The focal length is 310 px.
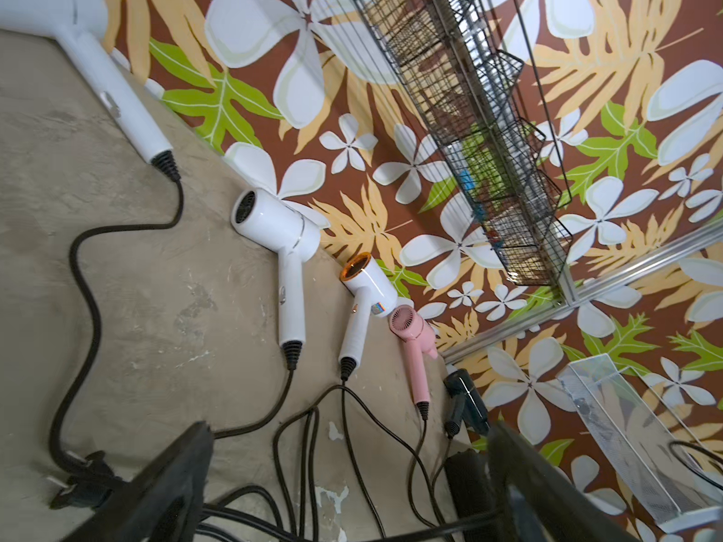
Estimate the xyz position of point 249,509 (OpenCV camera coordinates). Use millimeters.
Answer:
(-95, 189, 262)

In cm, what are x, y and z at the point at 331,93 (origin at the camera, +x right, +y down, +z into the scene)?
(-4.7, -26.0, 47.6)

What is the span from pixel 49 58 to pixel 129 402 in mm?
336

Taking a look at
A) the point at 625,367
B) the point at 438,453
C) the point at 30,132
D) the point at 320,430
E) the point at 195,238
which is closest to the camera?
the point at 30,132

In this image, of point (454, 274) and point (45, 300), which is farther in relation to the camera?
point (454, 274)

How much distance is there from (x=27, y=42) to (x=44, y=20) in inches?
1.46

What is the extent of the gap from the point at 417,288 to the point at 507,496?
724mm

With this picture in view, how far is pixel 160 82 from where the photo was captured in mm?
438

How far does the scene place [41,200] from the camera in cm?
23.6

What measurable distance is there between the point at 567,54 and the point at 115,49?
655 mm

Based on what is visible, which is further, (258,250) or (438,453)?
(438,453)

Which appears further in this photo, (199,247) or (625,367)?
(625,367)

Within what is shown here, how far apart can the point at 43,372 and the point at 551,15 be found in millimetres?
667

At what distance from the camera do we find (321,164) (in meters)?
0.552

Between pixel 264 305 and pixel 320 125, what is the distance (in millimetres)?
296

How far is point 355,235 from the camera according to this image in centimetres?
66.5

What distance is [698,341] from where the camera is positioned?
689mm

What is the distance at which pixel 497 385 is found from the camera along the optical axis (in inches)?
35.43

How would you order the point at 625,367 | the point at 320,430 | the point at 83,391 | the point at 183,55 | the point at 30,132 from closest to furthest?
the point at 83,391, the point at 30,132, the point at 320,430, the point at 183,55, the point at 625,367

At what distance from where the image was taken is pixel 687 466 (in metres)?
0.605

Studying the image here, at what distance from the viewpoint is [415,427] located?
1.919 feet

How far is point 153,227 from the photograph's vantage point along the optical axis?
30.8 centimetres

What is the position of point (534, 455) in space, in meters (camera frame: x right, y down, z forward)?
(0.043, 0.043, 0.079)
